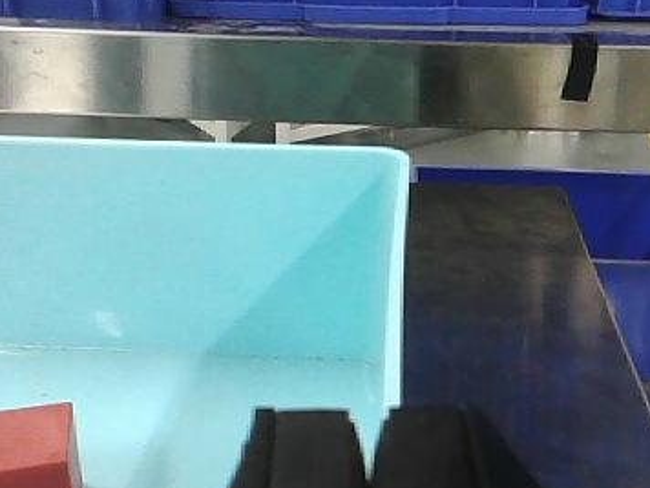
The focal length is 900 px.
**Question:** please estimate depth for point [209, 99]
Use centimetres. Use a full sentence.
**Answer:** Point [209, 99] has a depth from the camera of 60.4 centimeters.

**Question:** Roughly how far is the red cube located at [19, 466] from point [209, 99] in the actual scene? Use centimetres. Use a full sentence.
**Answer:** Between the red cube located at [19, 466] and point [209, 99], the distance is 36.0 centimeters.

**Question:** Distance of the red cube located at [19, 466] from the lens? Use centimetres. Use a full sentence.
**Answer:** The estimated depth of the red cube located at [19, 466] from the camera is 28.4 centimeters.

